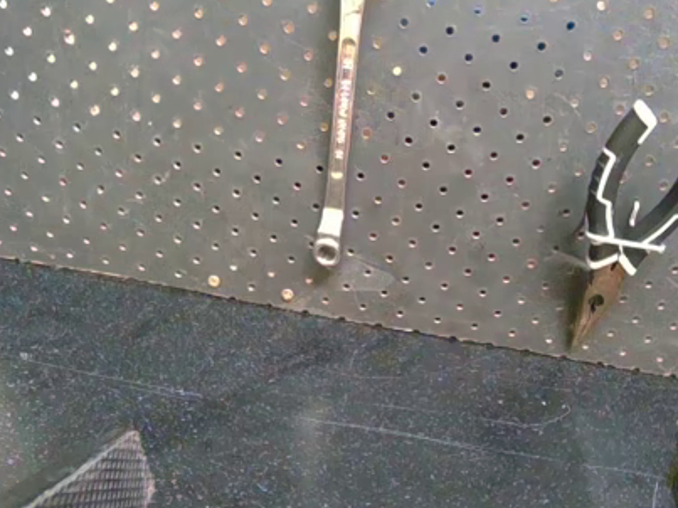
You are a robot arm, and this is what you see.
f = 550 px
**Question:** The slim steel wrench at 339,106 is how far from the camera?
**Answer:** Around 32.0 centimeters.

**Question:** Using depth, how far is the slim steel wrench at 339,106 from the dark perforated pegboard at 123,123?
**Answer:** It's about 13.7 centimeters.

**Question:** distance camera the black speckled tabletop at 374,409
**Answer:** The camera is 30.8 centimeters from the black speckled tabletop at 374,409.

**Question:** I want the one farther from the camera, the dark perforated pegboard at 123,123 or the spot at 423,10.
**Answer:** I think the dark perforated pegboard at 123,123.

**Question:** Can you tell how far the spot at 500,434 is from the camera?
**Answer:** It's roughly 29.8 centimeters from the lens.

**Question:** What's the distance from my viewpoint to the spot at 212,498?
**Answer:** About 25.5 centimeters from the camera.

